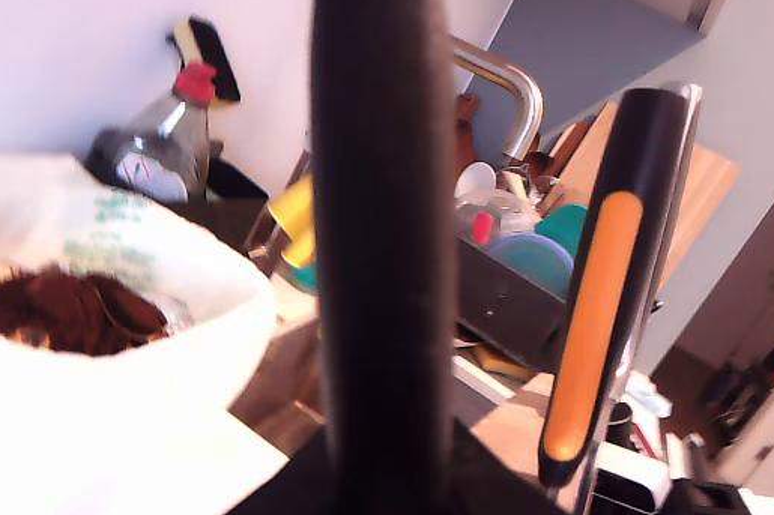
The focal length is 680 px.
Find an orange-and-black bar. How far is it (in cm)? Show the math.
Location: (639, 183)
Opposite edges: (562, 485), (663, 89)
Apparent size = √((663 − 562)² + (485 − 89)²) = 409 px
Real size ≈ 11.9 cm
Depth = focal length × real size / apparent size = 680 × 11.9 / 409 = 19.8 cm
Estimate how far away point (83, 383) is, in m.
0.309
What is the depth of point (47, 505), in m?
0.339
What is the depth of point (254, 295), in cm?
49.1
